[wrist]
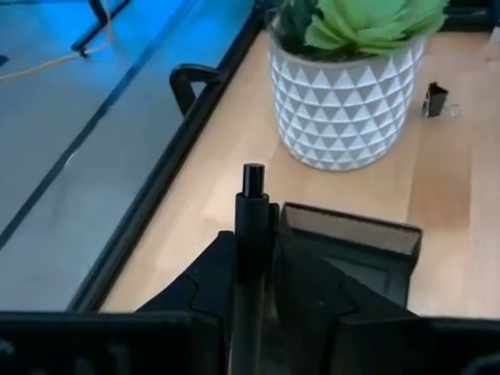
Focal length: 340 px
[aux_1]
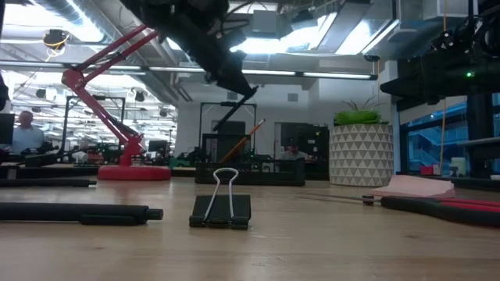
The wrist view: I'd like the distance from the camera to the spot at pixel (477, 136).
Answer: about 348 mm
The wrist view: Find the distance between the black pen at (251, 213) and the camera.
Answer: about 101 mm
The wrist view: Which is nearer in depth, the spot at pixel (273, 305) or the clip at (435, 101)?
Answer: the spot at pixel (273, 305)
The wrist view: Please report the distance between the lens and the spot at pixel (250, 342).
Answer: about 108 mm
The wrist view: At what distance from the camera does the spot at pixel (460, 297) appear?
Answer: about 267 mm
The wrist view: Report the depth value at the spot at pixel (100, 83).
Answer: about 1970 mm
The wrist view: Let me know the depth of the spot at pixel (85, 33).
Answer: about 2369 mm
